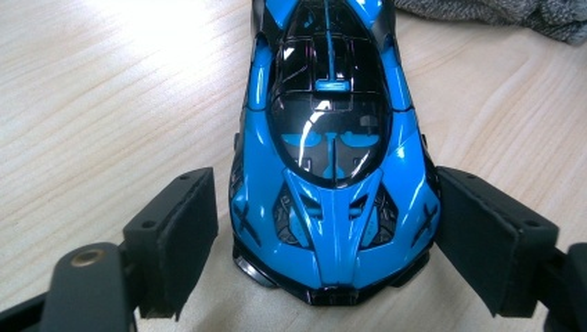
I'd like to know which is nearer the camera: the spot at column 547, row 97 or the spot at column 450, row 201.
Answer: The spot at column 450, row 201, by the look of it.
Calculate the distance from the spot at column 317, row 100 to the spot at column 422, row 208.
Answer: That's roughly 4.3 centimeters.
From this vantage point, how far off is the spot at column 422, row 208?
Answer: 8.3 centimeters, roughly.
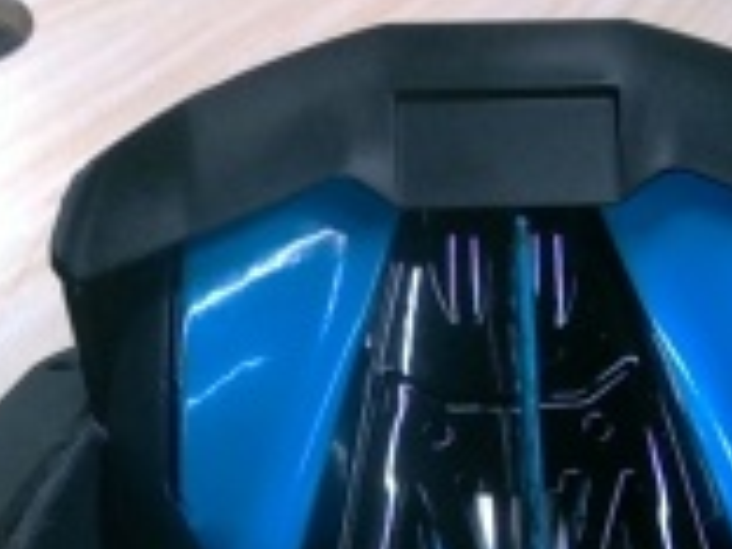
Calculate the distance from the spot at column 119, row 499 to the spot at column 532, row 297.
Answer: That's roughly 3.7 centimeters.
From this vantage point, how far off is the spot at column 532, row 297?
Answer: 7.7 centimeters, roughly.
